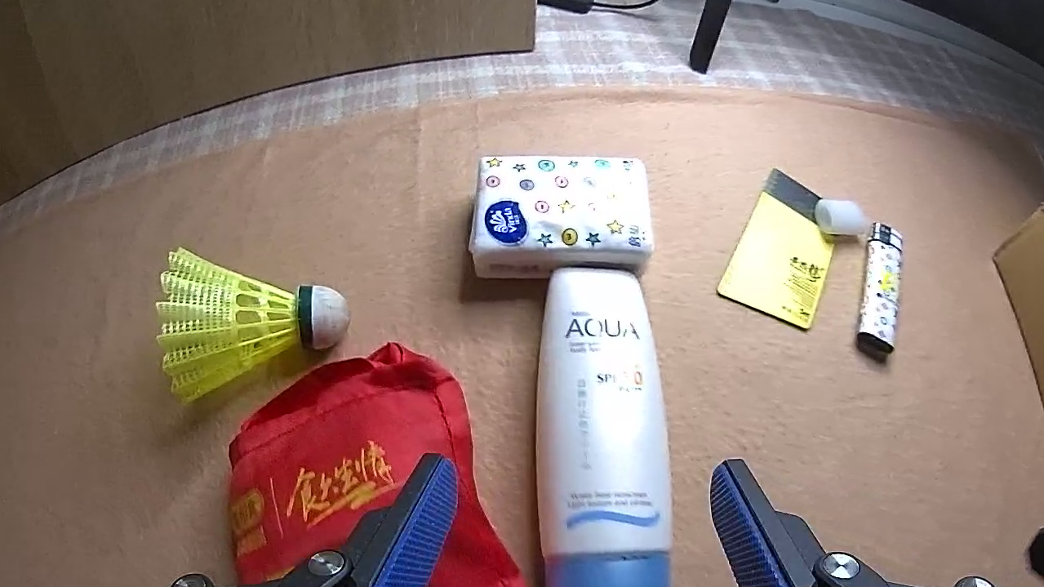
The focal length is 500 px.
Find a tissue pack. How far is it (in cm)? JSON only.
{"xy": [561, 218], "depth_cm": 24.5}
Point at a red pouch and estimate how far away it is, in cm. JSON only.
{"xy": [353, 485], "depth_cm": 15.2}
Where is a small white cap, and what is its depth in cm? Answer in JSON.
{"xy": [839, 214], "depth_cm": 27.5}
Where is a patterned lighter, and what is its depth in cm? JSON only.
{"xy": [881, 287], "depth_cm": 25.9}
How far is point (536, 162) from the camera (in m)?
0.26
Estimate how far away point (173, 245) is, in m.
0.24
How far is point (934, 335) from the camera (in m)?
0.26
